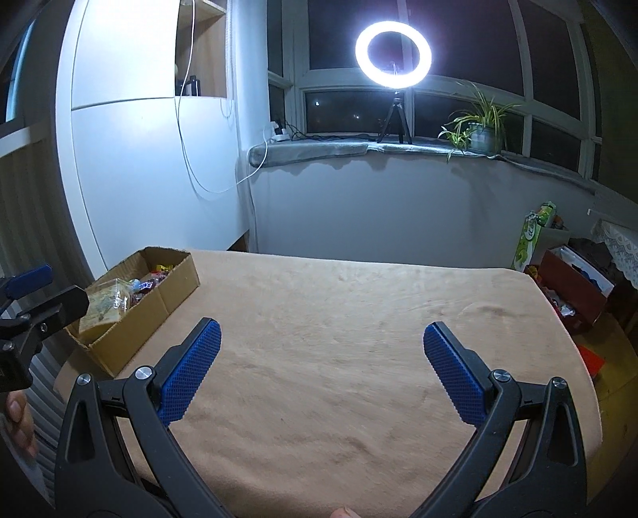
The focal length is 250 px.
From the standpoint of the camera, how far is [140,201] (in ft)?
1.428

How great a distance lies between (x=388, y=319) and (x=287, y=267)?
21.7cm

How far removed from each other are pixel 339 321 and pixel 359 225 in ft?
1.880

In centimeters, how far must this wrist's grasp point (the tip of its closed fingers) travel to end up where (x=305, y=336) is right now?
19.8

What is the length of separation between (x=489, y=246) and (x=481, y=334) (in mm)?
688

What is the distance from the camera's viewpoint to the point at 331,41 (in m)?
1.115

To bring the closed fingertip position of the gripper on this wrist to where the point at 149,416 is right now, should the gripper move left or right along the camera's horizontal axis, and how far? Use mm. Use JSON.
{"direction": "left", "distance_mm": 48}

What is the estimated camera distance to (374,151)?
745 millimetres

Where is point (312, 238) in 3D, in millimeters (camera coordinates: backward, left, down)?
(-928, 28, -54)

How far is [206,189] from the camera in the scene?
2.219ft

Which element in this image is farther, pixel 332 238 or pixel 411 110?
pixel 411 110

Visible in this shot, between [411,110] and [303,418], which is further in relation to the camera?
[411,110]

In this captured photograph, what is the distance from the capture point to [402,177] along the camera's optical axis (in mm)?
759

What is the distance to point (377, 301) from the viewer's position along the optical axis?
14.49 inches

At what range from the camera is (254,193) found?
0.895 meters

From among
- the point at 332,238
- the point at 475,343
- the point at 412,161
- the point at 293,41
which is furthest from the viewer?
the point at 293,41

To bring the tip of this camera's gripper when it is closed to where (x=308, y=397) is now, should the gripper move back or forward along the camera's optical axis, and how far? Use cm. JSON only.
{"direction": "forward", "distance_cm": 10.0}

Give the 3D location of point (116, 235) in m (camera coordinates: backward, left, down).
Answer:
(-0.373, 0.416, -0.035)

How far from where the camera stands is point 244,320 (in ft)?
1.112

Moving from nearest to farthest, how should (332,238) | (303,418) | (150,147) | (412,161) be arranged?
(303,418) → (150,147) → (412,161) → (332,238)

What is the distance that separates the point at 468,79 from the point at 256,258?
1.642 m

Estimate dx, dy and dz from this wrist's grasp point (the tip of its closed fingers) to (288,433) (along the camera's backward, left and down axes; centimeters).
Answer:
(-6.1, 3.2, 14.0)

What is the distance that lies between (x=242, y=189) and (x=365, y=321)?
28.60 inches

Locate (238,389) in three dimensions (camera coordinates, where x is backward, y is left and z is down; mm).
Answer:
(-235, 93, 155)

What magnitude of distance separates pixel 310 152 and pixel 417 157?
1.180 ft

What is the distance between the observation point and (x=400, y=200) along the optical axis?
2.605ft

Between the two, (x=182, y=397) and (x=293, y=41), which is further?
(x=293, y=41)
